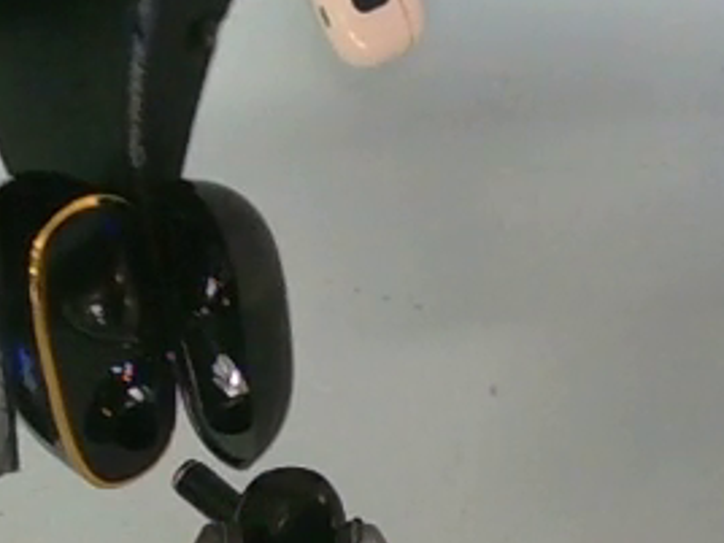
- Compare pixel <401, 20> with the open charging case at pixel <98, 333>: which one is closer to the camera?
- The closer one is the open charging case at pixel <98, 333>.
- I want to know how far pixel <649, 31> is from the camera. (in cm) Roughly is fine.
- About 62 cm from the camera.
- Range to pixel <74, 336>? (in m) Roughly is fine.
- Roughly 0.18 m.
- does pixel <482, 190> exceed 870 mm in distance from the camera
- Nope.
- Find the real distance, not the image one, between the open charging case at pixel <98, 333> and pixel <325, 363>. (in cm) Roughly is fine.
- 31 cm
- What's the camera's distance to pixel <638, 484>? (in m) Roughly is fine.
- It's roughly 0.58 m from the lens.
